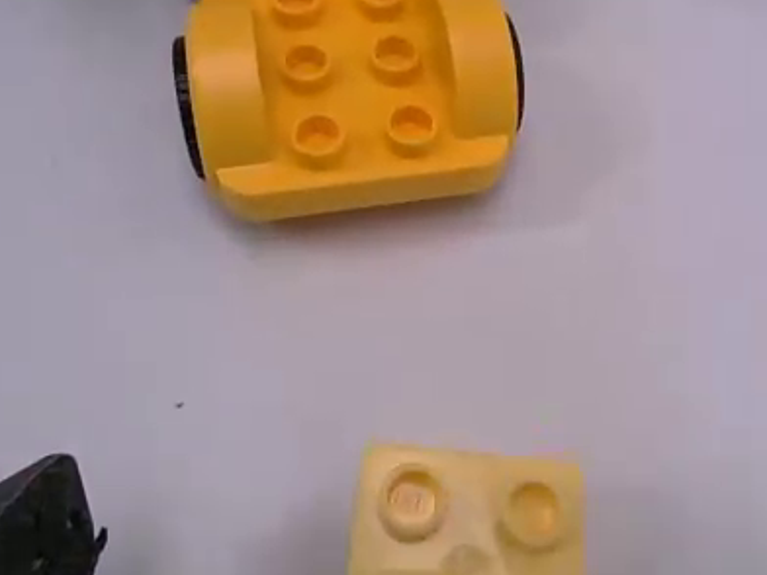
Right now, the block at <466, 562> is 0.5 inches from the gripper tips.
